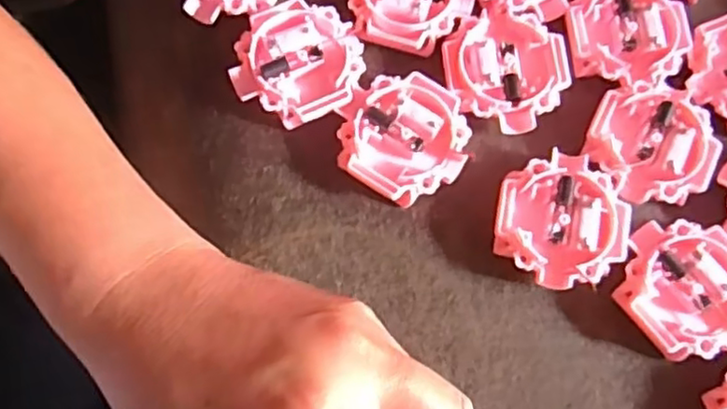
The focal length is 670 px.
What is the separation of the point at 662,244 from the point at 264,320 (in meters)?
0.166

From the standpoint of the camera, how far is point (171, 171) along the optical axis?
0.287m

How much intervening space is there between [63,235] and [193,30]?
11.9 cm

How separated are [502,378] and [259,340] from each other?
0.371 feet

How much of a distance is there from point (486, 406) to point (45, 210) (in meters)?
0.178

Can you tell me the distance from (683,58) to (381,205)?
0.148 m

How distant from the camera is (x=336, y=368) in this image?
19.2cm

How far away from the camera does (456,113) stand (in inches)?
11.03

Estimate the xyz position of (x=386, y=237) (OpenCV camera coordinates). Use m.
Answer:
(0.009, 0.014, 0.278)

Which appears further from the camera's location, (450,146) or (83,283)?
(450,146)

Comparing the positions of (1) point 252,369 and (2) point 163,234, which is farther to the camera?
(2) point 163,234

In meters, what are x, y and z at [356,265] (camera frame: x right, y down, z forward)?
(-0.003, 0.025, 0.273)

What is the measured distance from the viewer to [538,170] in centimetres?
27.5

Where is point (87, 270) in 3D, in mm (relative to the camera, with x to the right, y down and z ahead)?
(-89, 21, 217)

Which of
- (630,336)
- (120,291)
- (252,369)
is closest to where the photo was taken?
(252,369)

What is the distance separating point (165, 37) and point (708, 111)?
0.244 meters

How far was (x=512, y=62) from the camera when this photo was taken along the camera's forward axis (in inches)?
11.29

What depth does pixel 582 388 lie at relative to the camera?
0.871 ft

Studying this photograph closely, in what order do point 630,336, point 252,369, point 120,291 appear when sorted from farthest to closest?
point 630,336 > point 120,291 > point 252,369

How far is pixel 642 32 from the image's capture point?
29.3cm

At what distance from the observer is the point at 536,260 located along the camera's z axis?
26.5cm

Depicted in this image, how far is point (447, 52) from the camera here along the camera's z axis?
290mm

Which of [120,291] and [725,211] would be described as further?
[725,211]
